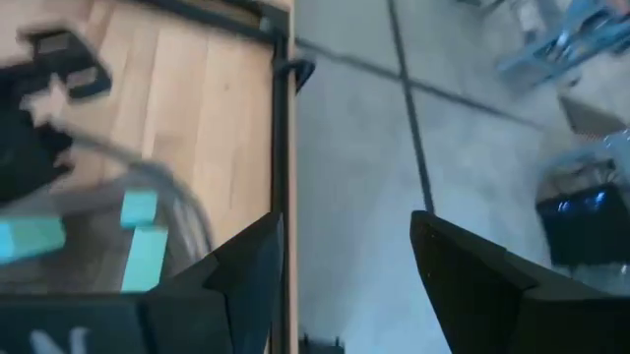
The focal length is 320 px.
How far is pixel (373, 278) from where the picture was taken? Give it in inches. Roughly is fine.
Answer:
56in
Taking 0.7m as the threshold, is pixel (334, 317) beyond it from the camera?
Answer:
yes
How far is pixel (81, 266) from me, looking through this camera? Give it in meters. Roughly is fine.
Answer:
0.31m
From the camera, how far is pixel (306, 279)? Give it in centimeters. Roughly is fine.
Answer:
127cm
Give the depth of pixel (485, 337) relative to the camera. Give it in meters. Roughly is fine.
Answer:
0.07m
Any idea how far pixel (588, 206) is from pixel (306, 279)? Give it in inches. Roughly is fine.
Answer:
82in
